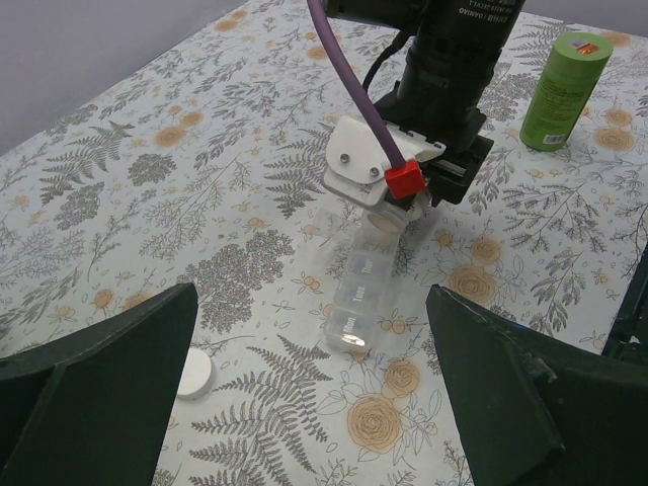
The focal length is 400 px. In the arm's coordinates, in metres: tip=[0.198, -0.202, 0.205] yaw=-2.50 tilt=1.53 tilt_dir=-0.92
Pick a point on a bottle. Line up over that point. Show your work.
Bottle: pixel (579, 56)
Spot straight below the gripper: (336, 421)
Gap right in the picture ~ 0.231 m
Gap up in the picture ~ 0.278 m
Picture right, in the arm's axes = (cos(yaw), sin(yaw)) = (cos(-2.50), sin(-2.50)) = (-0.801, -0.598)
Picture up, in the arm's axes = (-sin(yaw), cos(yaw)) = (0.598, -0.801)
Move = gap right * picture right + gap up * picture up = 0.231 * (-0.801, -0.598) + 0.278 * (0.598, -0.801) = (-0.019, -0.361) m
New position = tip + move = (0.198, -0.202) + (-0.019, -0.361) = (0.179, -0.563) m
Length of the move = sqrt((-0.019)**2 + (-0.361)**2) = 0.361 m
Lined up already (within 0.02 m)? 0.361 >= 0.02, so no
